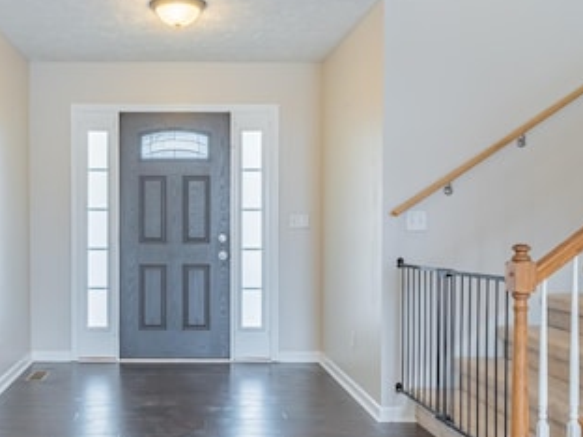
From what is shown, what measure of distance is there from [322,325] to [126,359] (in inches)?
64.6

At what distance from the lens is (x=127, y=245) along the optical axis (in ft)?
17.7

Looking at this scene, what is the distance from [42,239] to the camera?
5.24m

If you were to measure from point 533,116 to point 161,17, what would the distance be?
7.38 feet

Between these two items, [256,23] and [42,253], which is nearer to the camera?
[256,23]

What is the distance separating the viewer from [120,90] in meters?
5.33

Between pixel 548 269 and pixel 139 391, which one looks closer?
pixel 548 269

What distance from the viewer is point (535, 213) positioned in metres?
4.20

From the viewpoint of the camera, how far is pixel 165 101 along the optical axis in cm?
539

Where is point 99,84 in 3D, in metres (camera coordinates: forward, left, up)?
(5.31, 1.56, 1.09)

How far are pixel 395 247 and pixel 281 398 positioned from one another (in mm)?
1241

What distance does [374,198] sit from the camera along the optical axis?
165 inches

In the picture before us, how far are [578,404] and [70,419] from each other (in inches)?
100

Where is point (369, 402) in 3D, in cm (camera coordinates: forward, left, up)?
(418, -45, -112)

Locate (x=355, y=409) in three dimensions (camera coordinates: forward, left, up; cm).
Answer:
(419, -38, -117)

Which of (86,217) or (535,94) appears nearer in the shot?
(535,94)

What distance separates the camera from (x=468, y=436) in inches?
128

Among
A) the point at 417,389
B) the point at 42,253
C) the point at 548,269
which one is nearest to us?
the point at 548,269

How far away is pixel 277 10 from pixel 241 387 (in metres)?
2.51

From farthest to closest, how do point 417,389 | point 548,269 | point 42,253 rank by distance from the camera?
point 42,253, point 417,389, point 548,269

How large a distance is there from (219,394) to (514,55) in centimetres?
275

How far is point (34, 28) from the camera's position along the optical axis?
4.30 m

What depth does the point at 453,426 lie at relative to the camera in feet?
11.1
